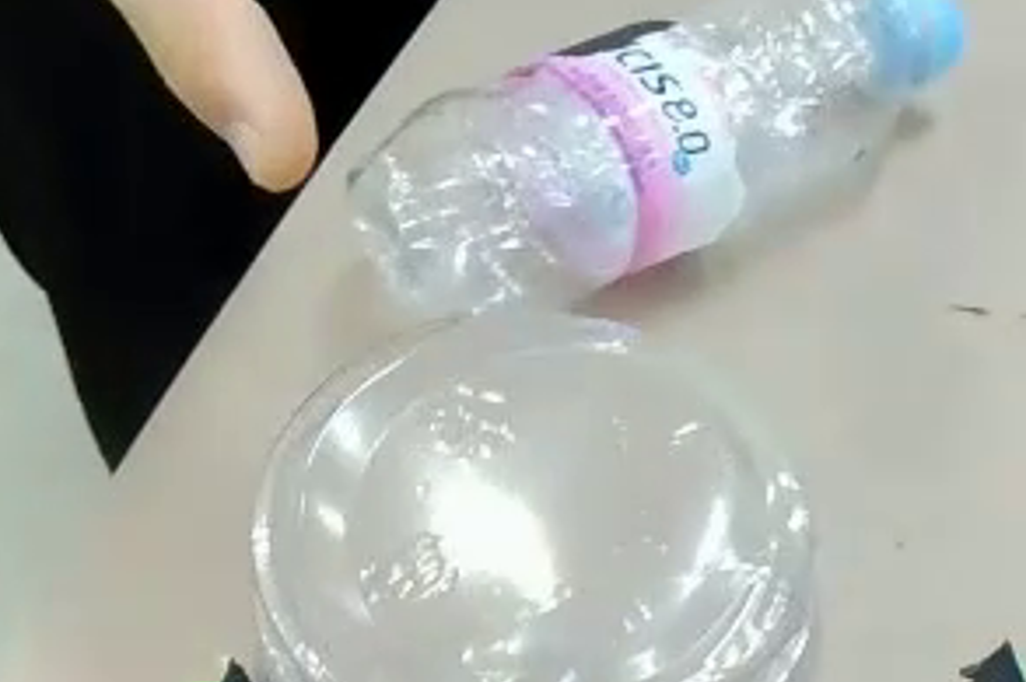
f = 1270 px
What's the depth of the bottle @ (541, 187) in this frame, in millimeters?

262

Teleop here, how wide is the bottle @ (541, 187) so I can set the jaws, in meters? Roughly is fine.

0.05

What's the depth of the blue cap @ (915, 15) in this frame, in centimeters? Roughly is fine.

32

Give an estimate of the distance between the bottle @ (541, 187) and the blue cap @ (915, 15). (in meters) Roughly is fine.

0.13

